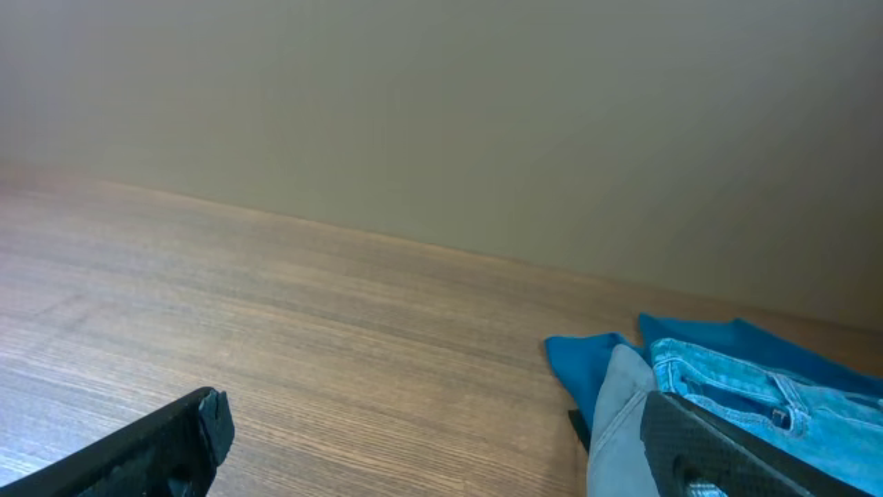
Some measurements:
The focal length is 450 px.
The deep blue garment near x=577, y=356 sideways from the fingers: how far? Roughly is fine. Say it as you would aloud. right by thirteen centimetres
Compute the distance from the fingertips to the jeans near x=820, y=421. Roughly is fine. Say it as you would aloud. forty centimetres
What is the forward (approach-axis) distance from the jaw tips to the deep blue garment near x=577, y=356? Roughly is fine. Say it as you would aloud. twenty-eight centimetres
